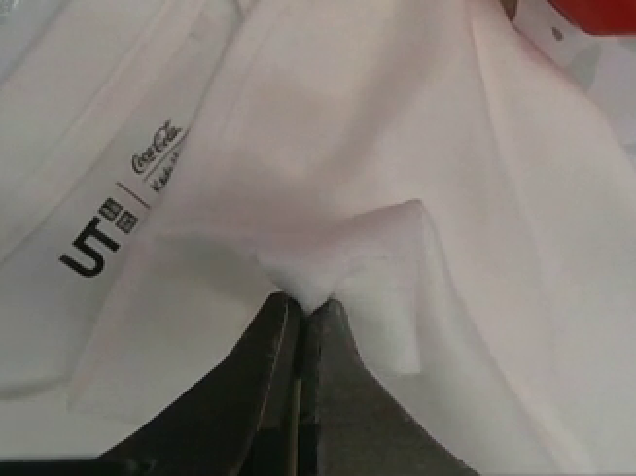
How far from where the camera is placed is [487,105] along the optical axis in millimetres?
217

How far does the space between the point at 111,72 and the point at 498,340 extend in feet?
0.461

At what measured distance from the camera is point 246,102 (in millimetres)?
206

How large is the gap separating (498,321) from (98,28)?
14.6cm

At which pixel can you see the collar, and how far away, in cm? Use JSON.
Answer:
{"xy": [4, 243], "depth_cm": 19.5}

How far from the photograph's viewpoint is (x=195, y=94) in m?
0.204

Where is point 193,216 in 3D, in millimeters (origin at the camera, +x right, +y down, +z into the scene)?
(-33, -6, 206)

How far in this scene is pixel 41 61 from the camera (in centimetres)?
19.0

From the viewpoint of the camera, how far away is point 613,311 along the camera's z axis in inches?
10.27

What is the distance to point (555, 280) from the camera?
0.249 meters

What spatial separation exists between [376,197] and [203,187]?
0.048m

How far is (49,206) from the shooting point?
19.7 cm

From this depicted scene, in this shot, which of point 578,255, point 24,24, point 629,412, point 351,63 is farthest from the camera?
point 629,412

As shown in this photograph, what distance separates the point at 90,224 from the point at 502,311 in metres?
0.126

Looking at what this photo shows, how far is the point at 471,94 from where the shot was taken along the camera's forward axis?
0.701 feet

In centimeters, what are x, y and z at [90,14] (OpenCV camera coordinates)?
(-5.8, -5.7, 19.2)

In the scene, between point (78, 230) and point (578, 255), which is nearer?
point (78, 230)
